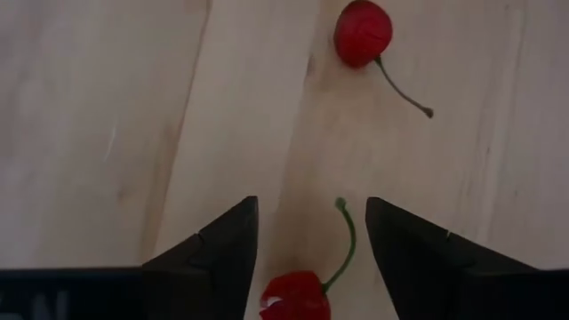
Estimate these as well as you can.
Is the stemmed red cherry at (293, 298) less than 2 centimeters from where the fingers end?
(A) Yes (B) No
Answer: (B) No
